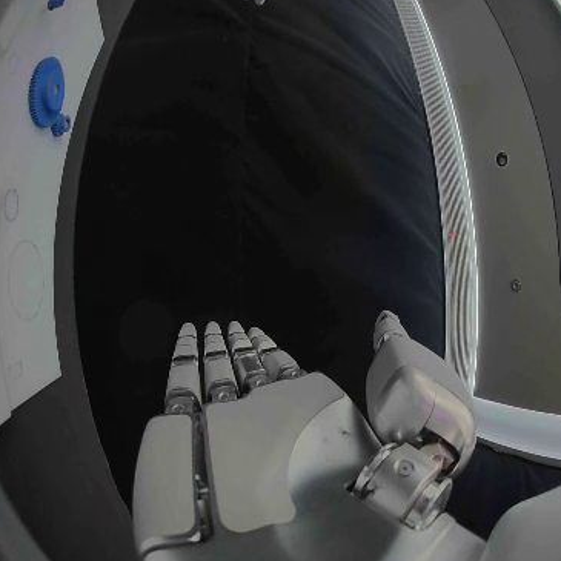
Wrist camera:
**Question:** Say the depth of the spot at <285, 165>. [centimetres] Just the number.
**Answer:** 65.1

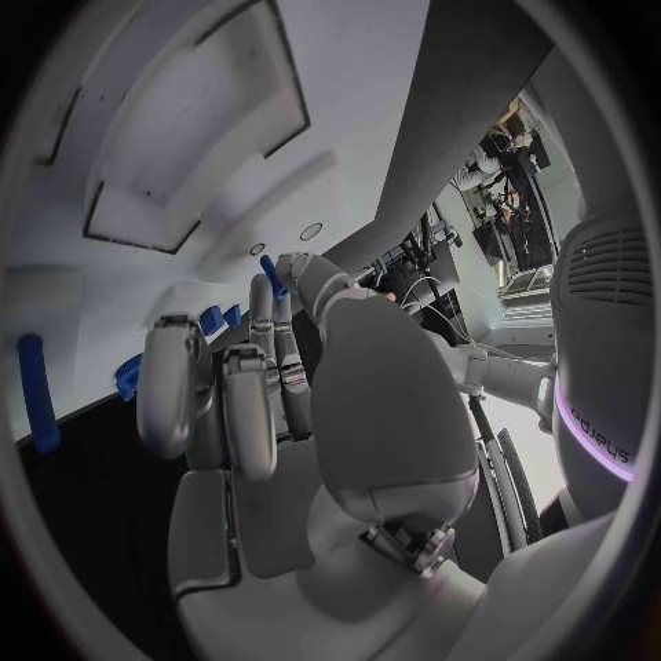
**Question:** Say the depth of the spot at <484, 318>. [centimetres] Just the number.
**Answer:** 240.2

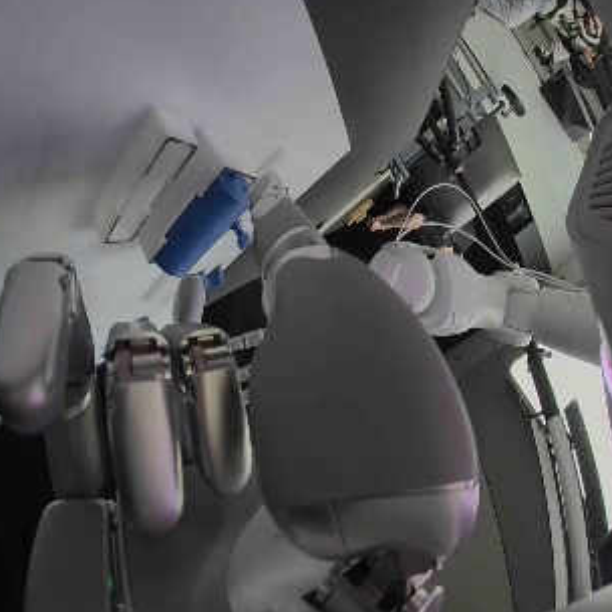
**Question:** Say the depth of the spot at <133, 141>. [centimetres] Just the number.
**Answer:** 8.3

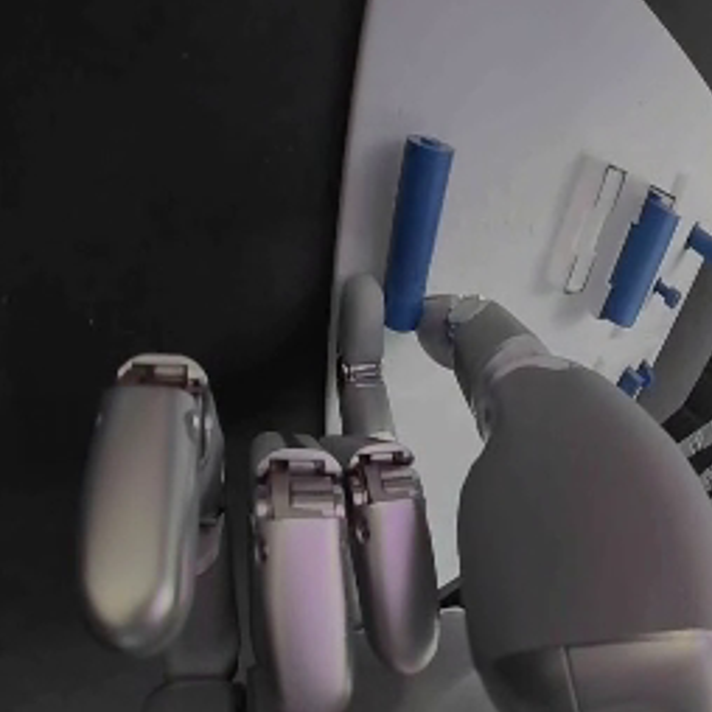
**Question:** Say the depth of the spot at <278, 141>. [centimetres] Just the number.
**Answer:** 10.0

